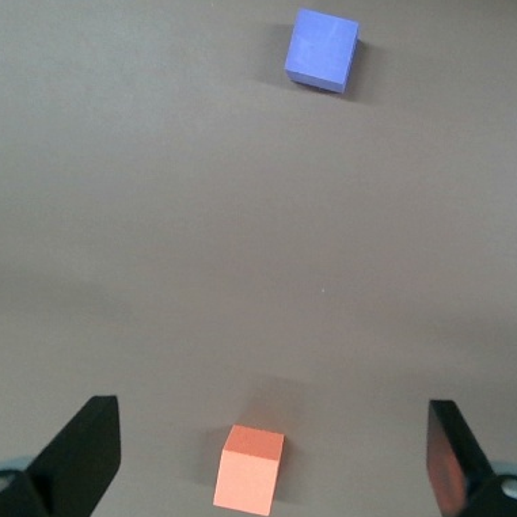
Exceeds 3cm in width: the orange block at (x=253, y=452)?
=> Yep
I want to know how far the blue block at (x=323, y=46) is from the camera. I need it in cm.
=> 49.9cm
Looking at this photo, what's the depth of the orange block at (x=253, y=452)? I need it in cm.
=> 55.6cm
